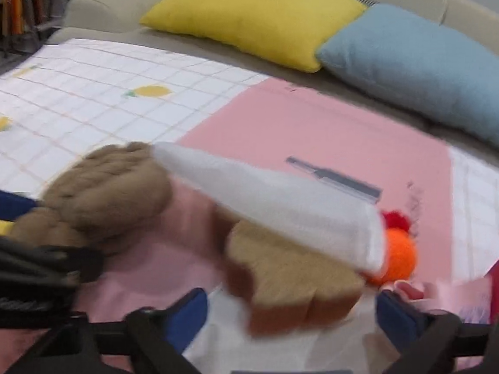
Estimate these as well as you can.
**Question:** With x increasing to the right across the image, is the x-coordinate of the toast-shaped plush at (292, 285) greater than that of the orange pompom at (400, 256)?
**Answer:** No

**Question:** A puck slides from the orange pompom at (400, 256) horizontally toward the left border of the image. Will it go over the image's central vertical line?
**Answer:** Yes

